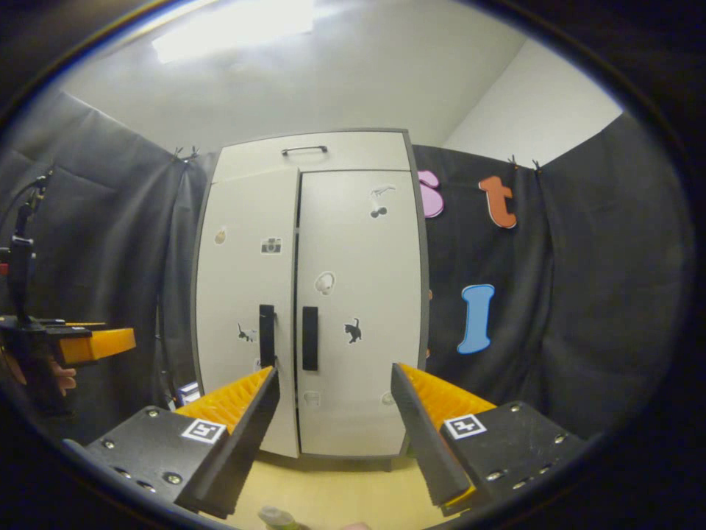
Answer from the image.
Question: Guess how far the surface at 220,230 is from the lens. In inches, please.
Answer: I'd estimate 18.4in.

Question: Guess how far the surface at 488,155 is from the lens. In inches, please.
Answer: I'd estimate 54.1in.

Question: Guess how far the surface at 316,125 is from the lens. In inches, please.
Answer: I'd estimate 70.9in.

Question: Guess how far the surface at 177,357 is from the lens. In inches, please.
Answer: I'd estimate 28.8in.

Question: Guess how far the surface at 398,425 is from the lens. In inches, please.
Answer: I'd estimate 15.7in.

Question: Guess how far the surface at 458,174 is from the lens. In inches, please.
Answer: I'd estimate 34.8in.

